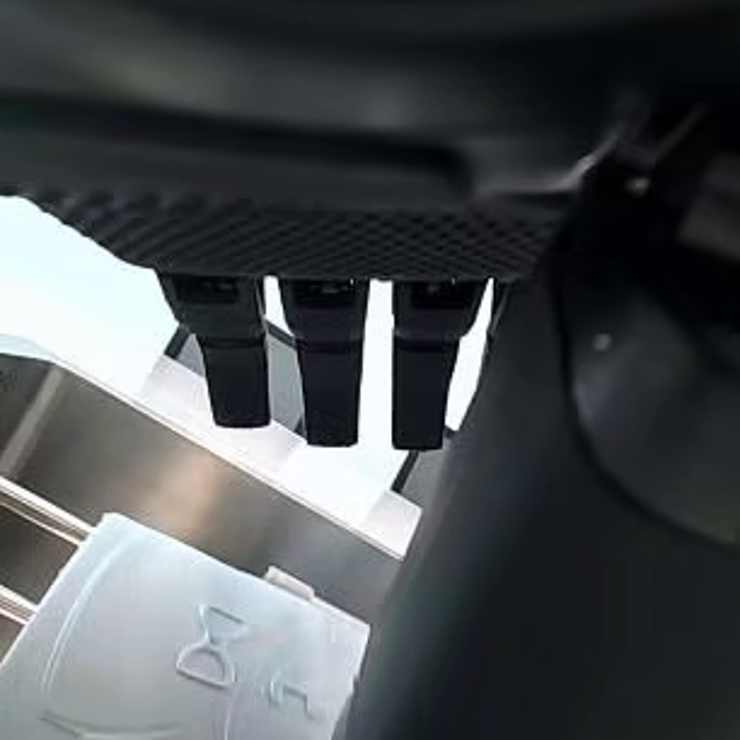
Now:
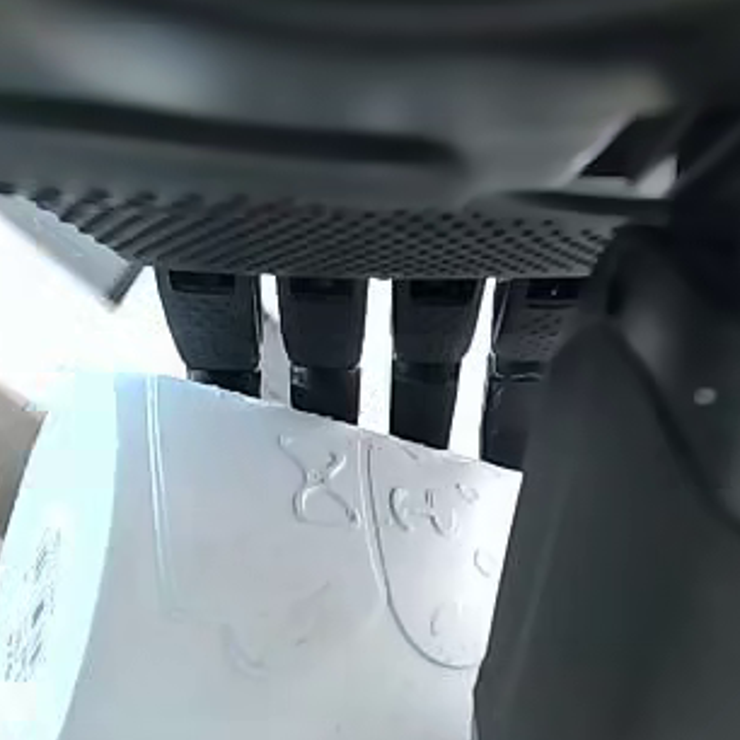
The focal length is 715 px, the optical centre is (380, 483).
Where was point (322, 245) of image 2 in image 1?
on the gripper
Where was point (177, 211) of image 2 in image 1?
on the gripper
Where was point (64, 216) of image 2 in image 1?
on the gripper
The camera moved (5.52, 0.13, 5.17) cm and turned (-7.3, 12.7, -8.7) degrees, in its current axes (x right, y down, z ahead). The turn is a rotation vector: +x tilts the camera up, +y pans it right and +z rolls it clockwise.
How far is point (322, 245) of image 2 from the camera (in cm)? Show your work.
In image 1: it moves with the camera, so can't triangulate
Depth by eye: about 7.5 cm
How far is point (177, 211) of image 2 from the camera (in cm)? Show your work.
In image 1: it moves with the camera, so can't triangulate
Depth by eye: about 7.0 cm
